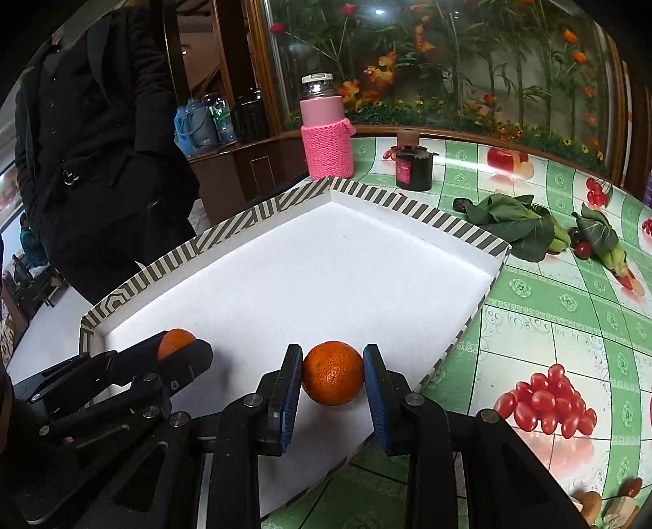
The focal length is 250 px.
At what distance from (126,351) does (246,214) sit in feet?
0.614

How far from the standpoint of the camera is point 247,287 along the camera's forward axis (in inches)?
8.62

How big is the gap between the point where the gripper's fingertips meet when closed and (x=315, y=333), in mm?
45

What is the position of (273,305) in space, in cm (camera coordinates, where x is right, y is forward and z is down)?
(-4.4, 19.9, 1.4)

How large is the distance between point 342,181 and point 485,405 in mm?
282

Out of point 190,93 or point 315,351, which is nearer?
point 315,351

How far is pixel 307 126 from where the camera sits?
0.336m

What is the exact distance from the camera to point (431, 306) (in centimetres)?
17.6

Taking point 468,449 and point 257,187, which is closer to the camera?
point 468,449

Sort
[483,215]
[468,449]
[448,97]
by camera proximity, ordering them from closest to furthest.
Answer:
1. [468,449]
2. [483,215]
3. [448,97]

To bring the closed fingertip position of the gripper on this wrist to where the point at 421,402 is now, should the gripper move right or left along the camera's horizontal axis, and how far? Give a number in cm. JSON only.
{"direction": "right", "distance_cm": 3.1}

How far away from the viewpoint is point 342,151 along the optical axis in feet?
1.171

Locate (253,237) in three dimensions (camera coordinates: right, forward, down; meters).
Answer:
(-0.084, 0.270, -0.058)

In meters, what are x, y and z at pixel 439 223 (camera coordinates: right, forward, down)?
(0.104, 0.213, -0.062)

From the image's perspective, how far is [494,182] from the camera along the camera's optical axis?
0.329 meters

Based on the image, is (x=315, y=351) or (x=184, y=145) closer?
(x=315, y=351)

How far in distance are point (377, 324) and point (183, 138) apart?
62.28 inches

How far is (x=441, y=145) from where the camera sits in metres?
0.364

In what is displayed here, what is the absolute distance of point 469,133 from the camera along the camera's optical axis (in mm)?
820

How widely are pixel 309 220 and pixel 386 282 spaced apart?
13.7cm

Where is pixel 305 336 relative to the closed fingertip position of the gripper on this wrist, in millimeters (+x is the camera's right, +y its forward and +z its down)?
(-17, 44, -3)

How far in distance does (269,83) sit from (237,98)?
235mm

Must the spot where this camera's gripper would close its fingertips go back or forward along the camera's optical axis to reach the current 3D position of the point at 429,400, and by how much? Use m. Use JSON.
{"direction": "back", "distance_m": 0.053}

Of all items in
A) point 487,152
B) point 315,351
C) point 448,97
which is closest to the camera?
point 315,351

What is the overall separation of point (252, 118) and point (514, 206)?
1.284 meters

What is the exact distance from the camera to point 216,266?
246 mm

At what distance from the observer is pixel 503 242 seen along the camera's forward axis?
6.56 inches
